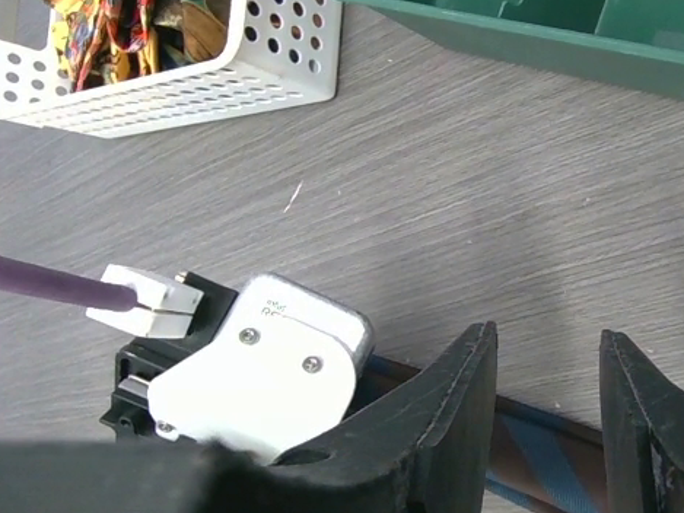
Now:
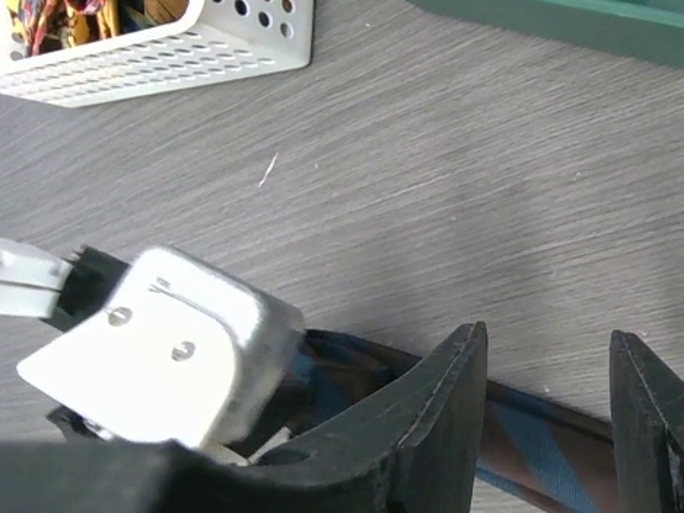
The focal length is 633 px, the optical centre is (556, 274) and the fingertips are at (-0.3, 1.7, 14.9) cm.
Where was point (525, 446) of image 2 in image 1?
[535, 459]
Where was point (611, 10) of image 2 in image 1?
[617, 49]
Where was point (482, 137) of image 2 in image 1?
[496, 165]
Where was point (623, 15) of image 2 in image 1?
[628, 52]
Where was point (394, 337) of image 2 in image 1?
[411, 355]
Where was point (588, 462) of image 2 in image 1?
[594, 475]
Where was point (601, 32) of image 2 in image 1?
[608, 68]
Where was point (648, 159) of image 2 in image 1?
[653, 185]
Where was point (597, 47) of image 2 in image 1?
[605, 81]
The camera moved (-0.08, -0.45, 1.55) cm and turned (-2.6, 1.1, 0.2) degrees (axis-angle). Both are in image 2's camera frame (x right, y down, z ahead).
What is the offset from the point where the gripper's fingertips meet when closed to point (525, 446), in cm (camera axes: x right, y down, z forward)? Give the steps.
Same point in image 1: (535, 459)
Lens distortion: small
Without the rotation = (535, 459) rotated by (2.6, -1.1, -0.2) degrees = (524, 428)
Parallax in y = 428 − 446 = -18 px
Pixels from centre = 428 − 274 = 154 px
Depth = (focal length × move down − pixels from centre × move ahead) ÷ parallax = (633 × (-0.45) − 154 × 1.55) ÷ (-18) = (-284.85 − 238.7) ÷ (-18) = -523.55 ÷ (-18) = 29.1 cm
Right of the camera = (x − centre x) × depth ÷ focal length = (525 − 556) × 29.1 ÷ 633 = -1.4 cm
Down from the camera = (y − centre y) × depth ÷ focal length = (446 − 274) × 29.1 ÷ 633 = 7.9 cm
From the fingertips = (right, down, depth) − fingertips = (-1.4, 7.9, 29.1) − (-0.3, 1.7, 14.9) = (-1.1, 6.2, 14.2) cm
Between the fingers? no
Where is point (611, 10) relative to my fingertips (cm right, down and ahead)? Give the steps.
Same point in image 1: (617, 49)
Lens distortion: small
Without the rotation = (617, 49) rotated by (2.6, -1.1, -0.2) degrees = (605, 16)
Parallax in x = 605 − 611 = -6 px, too small to triangulate
Depth by eye ≈ 20.0 cm
Right of the camera = (x − centre x) × depth ÷ focal length = (611 − 556) × 20.0 ÷ 633 = 1.7 cm
Down from the camera = (y − centre y) × depth ÷ focal length = (10 − 274) × 20.0 ÷ 633 = -8.3 cm
From the fingertips = (right, down, depth) − fingertips = (1.7, -8.3, 20.0) − (-0.3, 1.7, 14.9) = (2.0, -10.0, 5.1) cm
Between the fingers? no
